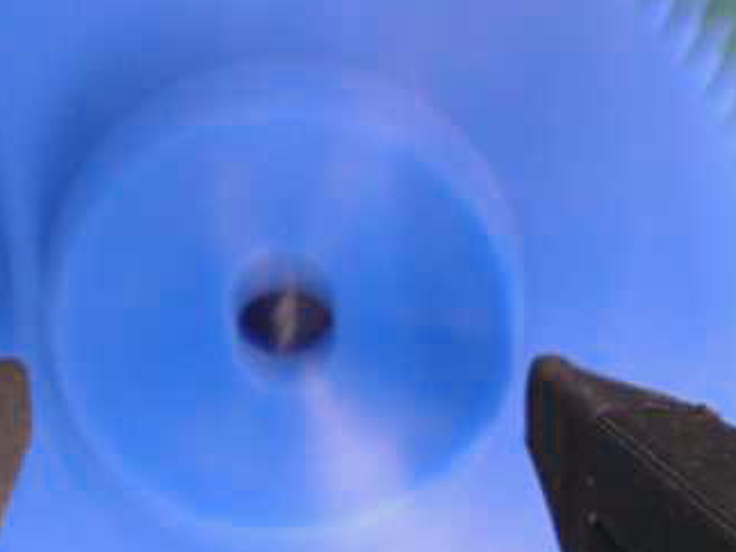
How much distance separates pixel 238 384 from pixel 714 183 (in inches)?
2.84

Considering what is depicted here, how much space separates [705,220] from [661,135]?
1.3 cm

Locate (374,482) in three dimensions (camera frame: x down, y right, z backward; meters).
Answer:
(0.029, 0.001, -0.200)

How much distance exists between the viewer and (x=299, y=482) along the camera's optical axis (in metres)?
0.200

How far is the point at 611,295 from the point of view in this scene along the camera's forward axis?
20.6cm

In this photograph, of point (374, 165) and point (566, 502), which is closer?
point (566, 502)

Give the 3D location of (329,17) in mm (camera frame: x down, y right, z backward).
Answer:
(-36, -5, -204)

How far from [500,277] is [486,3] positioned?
38 millimetres

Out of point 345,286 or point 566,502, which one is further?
point 345,286

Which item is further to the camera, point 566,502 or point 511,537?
point 511,537

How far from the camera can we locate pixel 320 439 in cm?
19.9

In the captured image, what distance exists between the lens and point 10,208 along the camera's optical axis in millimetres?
204

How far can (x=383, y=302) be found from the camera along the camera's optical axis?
197 millimetres

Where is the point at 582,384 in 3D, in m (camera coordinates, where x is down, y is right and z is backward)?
(0.011, 0.022, -0.148)

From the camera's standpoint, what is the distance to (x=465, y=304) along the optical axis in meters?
0.199

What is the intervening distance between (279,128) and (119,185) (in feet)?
0.077

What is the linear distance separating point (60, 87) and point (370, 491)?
71mm

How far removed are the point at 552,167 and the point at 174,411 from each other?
6.3 centimetres

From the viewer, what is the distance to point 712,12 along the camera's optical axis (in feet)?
0.834

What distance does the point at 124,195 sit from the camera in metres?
0.199

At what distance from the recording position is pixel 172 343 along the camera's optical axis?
0.652 feet
